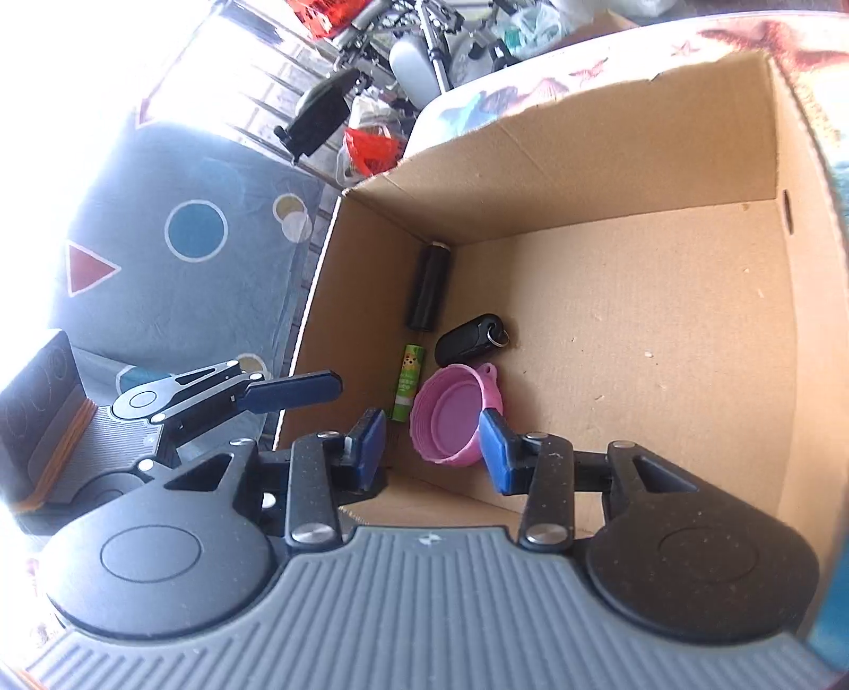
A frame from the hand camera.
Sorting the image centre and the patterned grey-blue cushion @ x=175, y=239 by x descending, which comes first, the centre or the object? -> the centre
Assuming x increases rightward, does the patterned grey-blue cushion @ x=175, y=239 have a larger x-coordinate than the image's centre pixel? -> no
